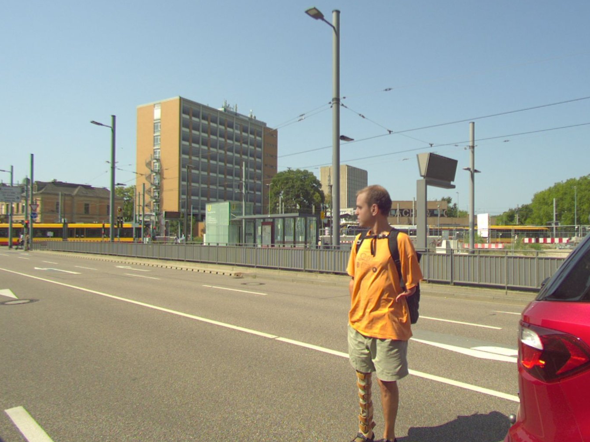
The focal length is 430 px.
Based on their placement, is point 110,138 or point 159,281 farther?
point 110,138

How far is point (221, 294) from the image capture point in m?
11.1

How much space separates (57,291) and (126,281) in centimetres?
324

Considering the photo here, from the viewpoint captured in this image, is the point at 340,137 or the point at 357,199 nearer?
the point at 357,199

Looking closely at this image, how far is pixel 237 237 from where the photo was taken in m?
40.2

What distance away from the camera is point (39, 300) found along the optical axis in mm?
10441

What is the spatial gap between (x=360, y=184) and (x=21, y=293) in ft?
38.9

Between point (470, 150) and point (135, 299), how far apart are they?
17.8 meters

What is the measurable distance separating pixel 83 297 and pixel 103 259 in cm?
1997

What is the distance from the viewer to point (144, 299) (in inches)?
397

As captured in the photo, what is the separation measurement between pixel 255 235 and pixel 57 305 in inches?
1025

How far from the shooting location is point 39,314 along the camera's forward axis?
8555mm

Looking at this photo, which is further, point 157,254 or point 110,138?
point 110,138

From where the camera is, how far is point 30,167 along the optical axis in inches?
1740

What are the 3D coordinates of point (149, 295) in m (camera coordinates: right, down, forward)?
(-3.50, 1.75, 10.85)

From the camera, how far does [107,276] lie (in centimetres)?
1753

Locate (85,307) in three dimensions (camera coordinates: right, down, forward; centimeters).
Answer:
(-411, 168, 899)

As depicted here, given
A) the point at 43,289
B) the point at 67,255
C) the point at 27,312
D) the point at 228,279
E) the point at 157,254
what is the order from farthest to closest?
the point at 67,255, the point at 157,254, the point at 228,279, the point at 43,289, the point at 27,312

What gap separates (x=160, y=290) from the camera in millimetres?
11980

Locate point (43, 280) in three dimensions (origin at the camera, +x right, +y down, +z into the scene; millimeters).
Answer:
(-8366, 1924, 15349)

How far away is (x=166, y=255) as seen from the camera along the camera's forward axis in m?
23.0

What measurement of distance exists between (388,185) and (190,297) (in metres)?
8.66

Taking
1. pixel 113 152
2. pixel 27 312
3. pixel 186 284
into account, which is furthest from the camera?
pixel 113 152
